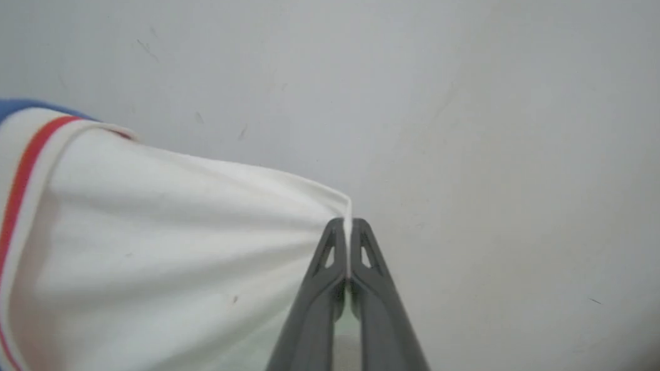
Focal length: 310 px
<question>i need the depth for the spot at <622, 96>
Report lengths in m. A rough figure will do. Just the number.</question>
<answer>0.33</answer>
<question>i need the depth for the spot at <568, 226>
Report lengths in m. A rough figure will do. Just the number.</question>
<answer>0.39</answer>
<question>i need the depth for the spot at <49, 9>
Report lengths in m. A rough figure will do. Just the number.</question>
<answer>0.43</answer>
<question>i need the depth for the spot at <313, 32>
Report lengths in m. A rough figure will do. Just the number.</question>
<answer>0.38</answer>
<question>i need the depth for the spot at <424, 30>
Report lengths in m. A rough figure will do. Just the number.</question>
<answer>0.36</answer>
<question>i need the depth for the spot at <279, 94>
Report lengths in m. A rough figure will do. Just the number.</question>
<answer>0.41</answer>
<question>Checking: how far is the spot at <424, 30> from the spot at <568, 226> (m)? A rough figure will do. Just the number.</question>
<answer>0.32</answer>
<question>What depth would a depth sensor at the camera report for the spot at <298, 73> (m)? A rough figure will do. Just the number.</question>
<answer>0.40</answer>
